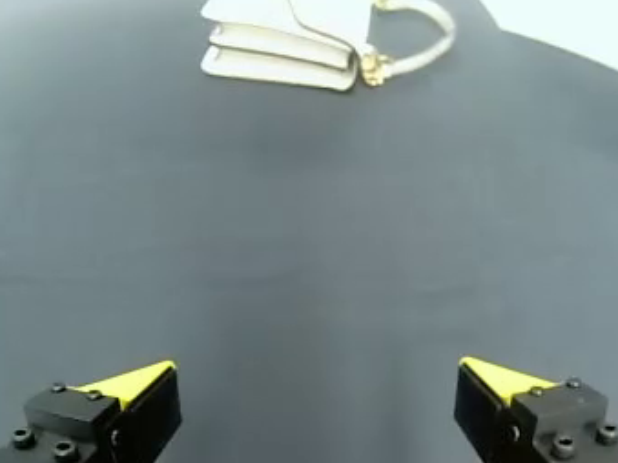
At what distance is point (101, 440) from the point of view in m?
0.07

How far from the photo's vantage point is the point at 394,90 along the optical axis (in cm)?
32.4

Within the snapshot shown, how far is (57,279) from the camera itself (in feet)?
0.68

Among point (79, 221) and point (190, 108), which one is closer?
point (79, 221)

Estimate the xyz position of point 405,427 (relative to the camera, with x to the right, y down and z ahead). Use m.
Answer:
(0.053, 0.109, 0.191)

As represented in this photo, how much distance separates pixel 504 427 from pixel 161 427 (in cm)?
9.3

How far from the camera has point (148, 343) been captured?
198mm

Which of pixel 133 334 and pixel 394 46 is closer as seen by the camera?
pixel 133 334

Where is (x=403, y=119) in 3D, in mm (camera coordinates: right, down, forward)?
(79, -93, 307)

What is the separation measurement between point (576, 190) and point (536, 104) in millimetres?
114

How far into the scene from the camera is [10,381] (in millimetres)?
170

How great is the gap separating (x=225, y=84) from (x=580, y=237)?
1.081ft

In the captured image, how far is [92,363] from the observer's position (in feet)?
0.61

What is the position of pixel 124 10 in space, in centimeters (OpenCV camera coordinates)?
(-21.8, -25.8, 36.3)

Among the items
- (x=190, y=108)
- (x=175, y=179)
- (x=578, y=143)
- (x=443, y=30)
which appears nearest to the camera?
(x=175, y=179)

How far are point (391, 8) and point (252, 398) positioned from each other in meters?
0.44

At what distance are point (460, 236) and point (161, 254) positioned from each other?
0.20m

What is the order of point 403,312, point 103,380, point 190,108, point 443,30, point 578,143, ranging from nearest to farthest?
1. point 103,380
2. point 403,312
3. point 190,108
4. point 578,143
5. point 443,30

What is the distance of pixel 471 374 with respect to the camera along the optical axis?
0.10 meters

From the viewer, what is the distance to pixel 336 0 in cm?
30.2

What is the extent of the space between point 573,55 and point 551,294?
16.96 inches

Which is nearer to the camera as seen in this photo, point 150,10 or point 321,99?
point 321,99

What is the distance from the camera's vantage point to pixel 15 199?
23.0 centimetres
